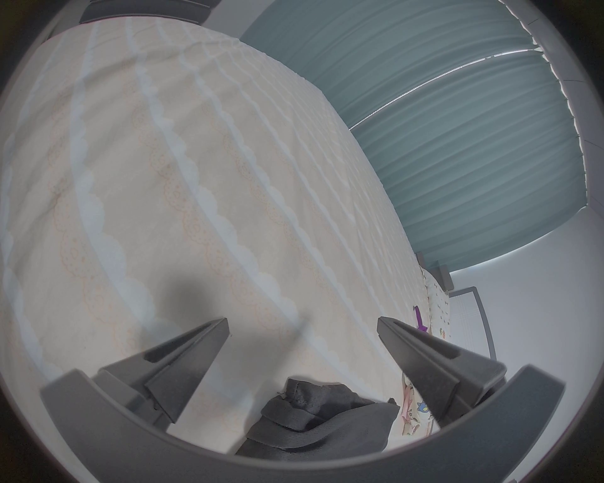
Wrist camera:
> Compute the norm of the vector from the spot at (175, 261) to the spot at (242, 269). In cm, please.
That's roughly 4.9 centimetres.
> What depth does the camera see the spot at (182, 290) at in cm?
8.5 centimetres.
> What's the z-distance of the spot at (327, 129) from the camera in cm?
45.8 centimetres or so.
> Is distance camera to the spot at (242, 269) smaller than 20 centimetres?
Yes.
> Tell me: the spot at (289, 113) or the spot at (414, 140), which is nearer the camera?
The spot at (289, 113) is nearer.
> How far into the scene is the spot at (175, 261), counting from the camera in cm?
About 8.6 centimetres.
> Measure how far the spot at (182, 290) and the spot at (289, 113) are from each other. In cm, please.
Looks like 36.1 centimetres.
> Guess how far the spot at (385, 243) is from the lens. In cm, please.
46.8 centimetres.
